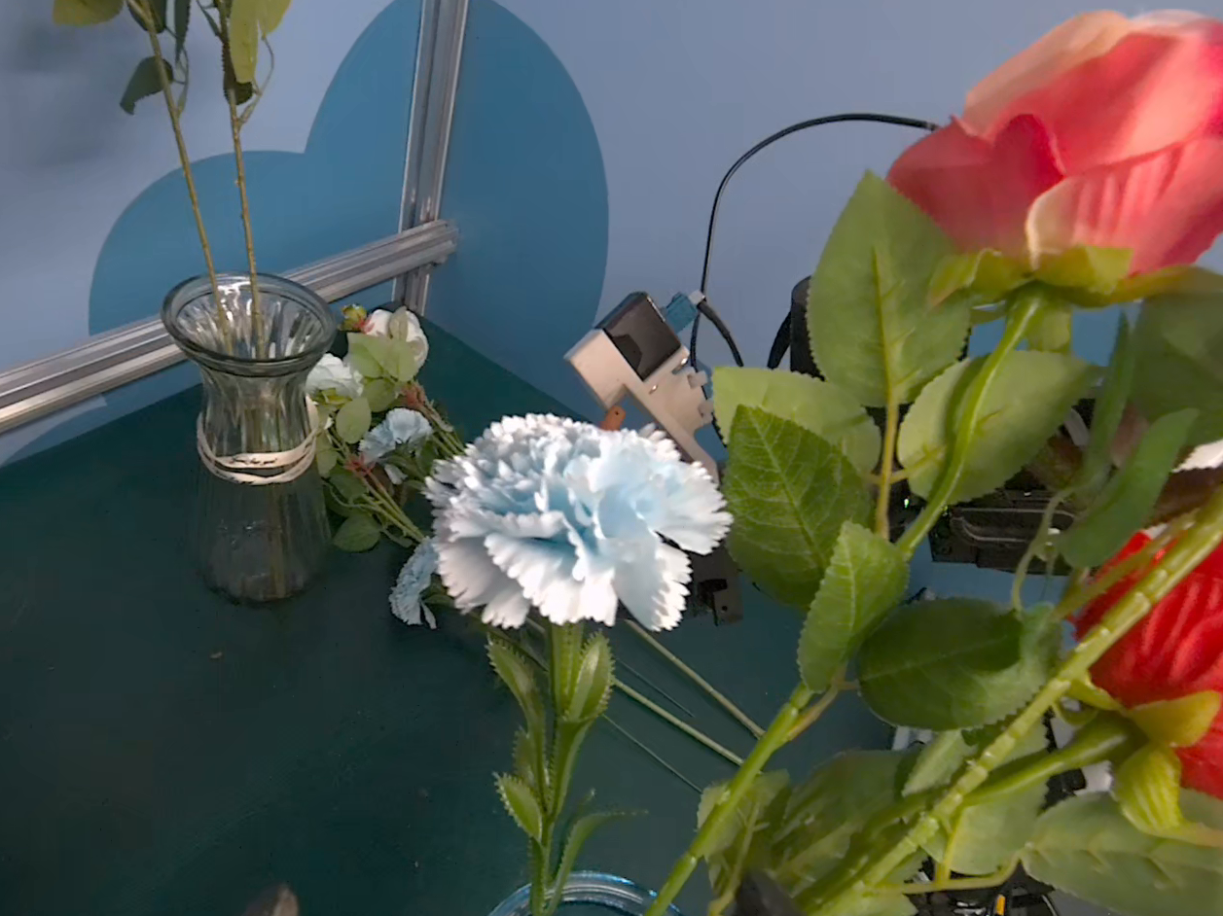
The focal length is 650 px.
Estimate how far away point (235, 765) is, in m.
0.413
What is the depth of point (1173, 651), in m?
0.165
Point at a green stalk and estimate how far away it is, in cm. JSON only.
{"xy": [704, 834], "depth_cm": 22.0}
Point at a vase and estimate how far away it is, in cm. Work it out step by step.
Location: (257, 335)
Endpoints: (242, 274), (285, 596)
Span in the image = √((285 − 242)² + (596 − 274)²) = 325 px
True span ≈ 21.6 cm
Depth = focal length × true span ÷ span in the image = 650 × 21.6 ÷ 325 = 43.2 cm
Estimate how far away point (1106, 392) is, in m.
0.167
